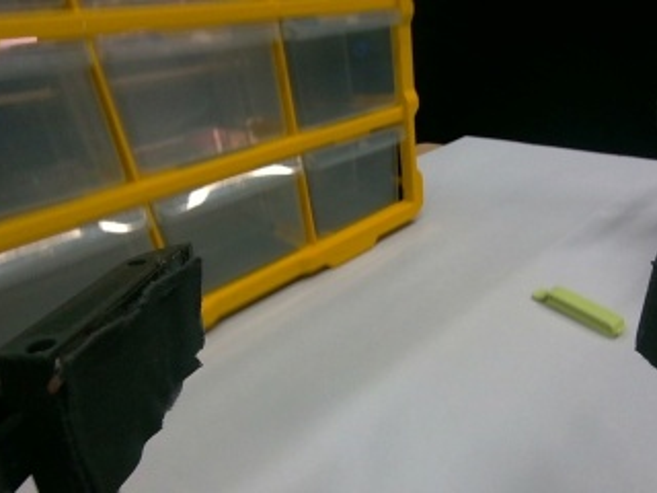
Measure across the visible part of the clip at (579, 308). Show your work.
Real size ≈ 6.0 cm
Edges: (540, 289), (622, 330)
Size in pixels = √((622 − 540)² + (330 − 289)²) = 92 px
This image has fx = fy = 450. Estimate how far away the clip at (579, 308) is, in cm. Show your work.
Depth = focal length × real size ÷ size in pixels = 450 × 6.0 ÷ 92 = 29.3 cm
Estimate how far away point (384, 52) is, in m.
0.388
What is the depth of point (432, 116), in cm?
90.2
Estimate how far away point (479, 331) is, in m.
0.303
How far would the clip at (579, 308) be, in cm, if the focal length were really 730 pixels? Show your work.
Depth = focal length × real size ÷ size in pixels = 730 × 6.0 ÷ 92 = 47.6 cm
